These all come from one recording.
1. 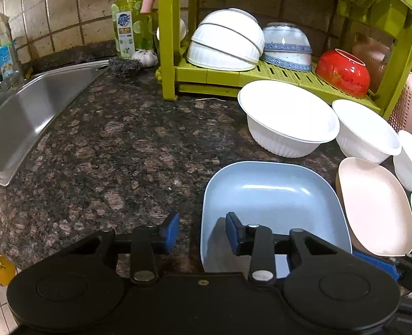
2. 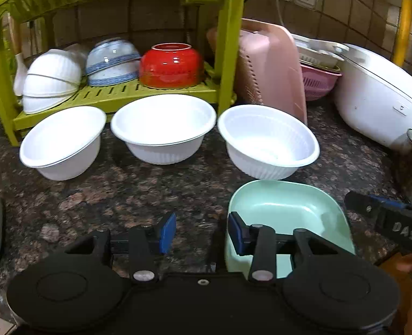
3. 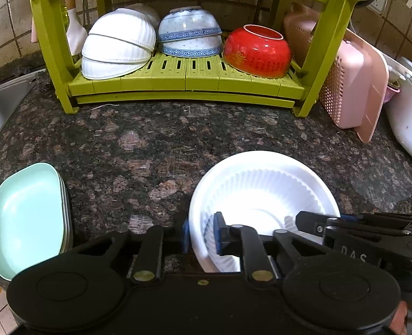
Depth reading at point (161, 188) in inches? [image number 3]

9 in

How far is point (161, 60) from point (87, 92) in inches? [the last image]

5 in

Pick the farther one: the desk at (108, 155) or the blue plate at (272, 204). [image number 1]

The desk

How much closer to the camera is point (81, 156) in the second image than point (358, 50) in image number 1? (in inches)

6 in

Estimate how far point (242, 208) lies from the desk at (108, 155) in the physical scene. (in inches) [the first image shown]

7 in

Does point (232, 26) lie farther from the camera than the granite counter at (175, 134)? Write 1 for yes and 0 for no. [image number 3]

1

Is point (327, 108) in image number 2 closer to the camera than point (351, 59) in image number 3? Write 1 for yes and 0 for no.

0

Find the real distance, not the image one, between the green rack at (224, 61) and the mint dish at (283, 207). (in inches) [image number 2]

9 in

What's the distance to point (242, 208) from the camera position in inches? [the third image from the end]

7 in

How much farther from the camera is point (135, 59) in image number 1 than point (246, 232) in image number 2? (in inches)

11 in

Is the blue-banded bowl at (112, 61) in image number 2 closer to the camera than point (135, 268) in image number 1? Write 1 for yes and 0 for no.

0

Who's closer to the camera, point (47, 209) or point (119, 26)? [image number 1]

Point (47, 209)

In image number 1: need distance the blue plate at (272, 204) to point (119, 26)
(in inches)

21 in

